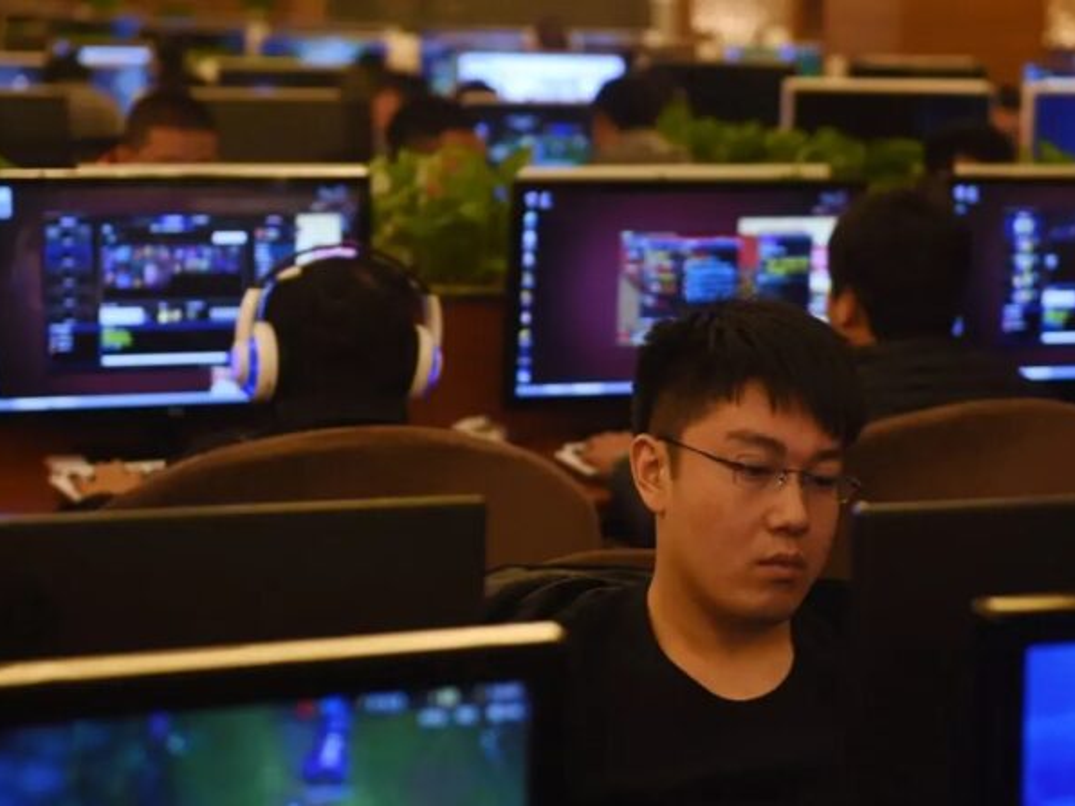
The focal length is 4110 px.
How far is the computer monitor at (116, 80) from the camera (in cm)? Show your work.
Edges: (77, 57), (154, 57)
Real span ≈ 30.8 cm
Span in pixels = 154 - 77 = 77 px
Depth = focal length · real span / span in pixels = 4110 · 30.8 / 77 = 1644.0 cm
